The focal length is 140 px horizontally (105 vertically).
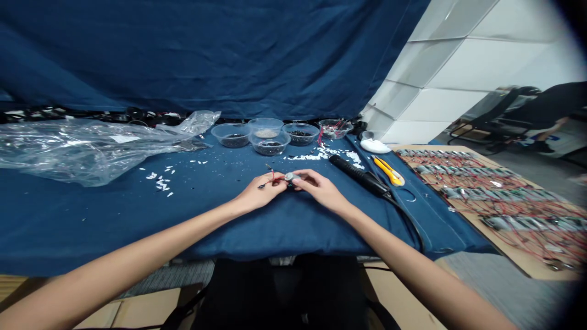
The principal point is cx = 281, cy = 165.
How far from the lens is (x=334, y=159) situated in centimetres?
46.5

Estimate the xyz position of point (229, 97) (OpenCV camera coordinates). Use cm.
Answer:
(-20.5, -35.3, 56.8)

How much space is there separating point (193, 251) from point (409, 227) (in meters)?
0.44

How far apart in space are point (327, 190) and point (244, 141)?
384 mm

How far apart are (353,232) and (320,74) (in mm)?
628

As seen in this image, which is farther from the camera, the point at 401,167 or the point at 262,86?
the point at 262,86

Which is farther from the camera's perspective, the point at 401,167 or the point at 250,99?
the point at 250,99

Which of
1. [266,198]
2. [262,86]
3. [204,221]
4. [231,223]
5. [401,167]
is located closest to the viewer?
[204,221]

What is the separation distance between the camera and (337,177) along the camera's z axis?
1.409 ft

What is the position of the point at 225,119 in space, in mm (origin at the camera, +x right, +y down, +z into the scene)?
(-266, -277, 674)

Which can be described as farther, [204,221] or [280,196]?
[280,196]

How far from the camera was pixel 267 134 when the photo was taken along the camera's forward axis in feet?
2.00

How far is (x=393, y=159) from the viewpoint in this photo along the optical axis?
0.52 meters

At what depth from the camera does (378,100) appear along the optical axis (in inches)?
23.33

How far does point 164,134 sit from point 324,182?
1.871 ft

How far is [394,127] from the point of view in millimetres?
543

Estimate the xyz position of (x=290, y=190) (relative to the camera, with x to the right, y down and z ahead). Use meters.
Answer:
(0.021, 0.087, 0.361)

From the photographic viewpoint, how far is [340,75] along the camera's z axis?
1.635ft

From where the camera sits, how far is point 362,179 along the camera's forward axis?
40.1cm

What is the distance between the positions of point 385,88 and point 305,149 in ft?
1.46

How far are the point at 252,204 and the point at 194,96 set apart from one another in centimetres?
62.0

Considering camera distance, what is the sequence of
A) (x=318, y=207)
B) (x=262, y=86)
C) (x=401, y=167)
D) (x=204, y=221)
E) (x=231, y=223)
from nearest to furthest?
1. (x=204, y=221)
2. (x=231, y=223)
3. (x=318, y=207)
4. (x=401, y=167)
5. (x=262, y=86)

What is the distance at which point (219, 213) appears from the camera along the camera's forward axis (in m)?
0.23
